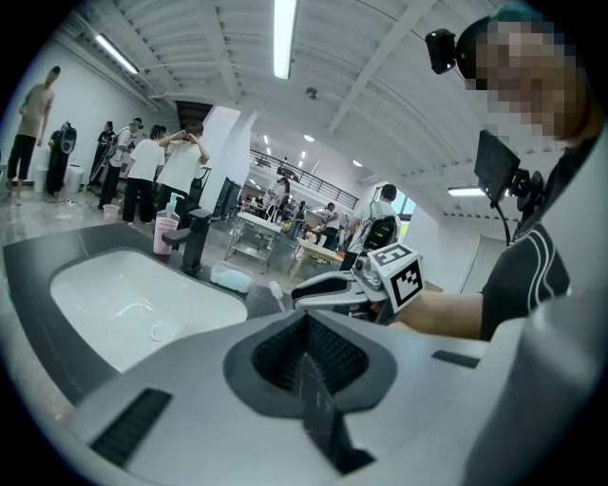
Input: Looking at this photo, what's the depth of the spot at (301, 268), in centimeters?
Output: about 260.6 cm
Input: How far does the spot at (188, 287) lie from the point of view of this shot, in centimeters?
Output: about 30.4 cm
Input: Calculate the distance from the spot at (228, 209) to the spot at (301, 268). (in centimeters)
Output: about 230.6 cm
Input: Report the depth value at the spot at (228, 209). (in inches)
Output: about 127.4 in
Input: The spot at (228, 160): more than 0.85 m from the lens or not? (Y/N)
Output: Y
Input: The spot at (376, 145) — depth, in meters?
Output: about 2.070 m
